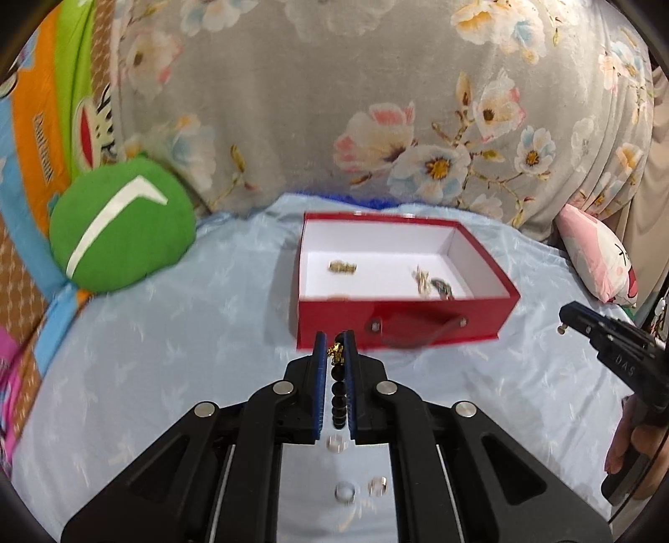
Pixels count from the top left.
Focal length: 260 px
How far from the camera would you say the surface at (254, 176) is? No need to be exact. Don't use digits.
fifty-four centimetres

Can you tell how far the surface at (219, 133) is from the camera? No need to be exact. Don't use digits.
forty-five centimetres

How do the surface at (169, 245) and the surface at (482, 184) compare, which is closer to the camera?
the surface at (169, 245)

